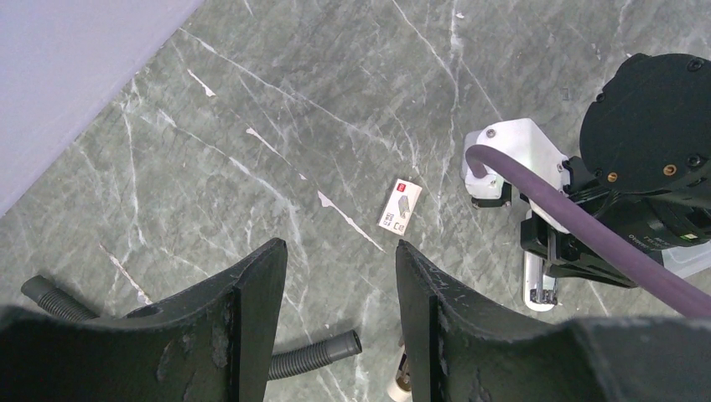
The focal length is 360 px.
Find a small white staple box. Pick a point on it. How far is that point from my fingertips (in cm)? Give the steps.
Where the fingertips would meet: at (339, 245), depth ≈ 14.9 cm
Small white staple box: at (393, 221), depth ≈ 37.5 cm
Forward = object depth − fingertip depth = 37.5 − 14.9 = 22.6 cm
Right of the fingertips ≈ 4.6 cm
Down from the fingertips ≈ 0.1 cm
Straight-line distance = √(forward² + right² + down²) = √(22.6² + 4.6² + 0.1²) = 23.1 cm
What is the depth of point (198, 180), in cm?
42.3
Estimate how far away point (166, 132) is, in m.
0.433
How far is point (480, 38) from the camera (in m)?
0.408
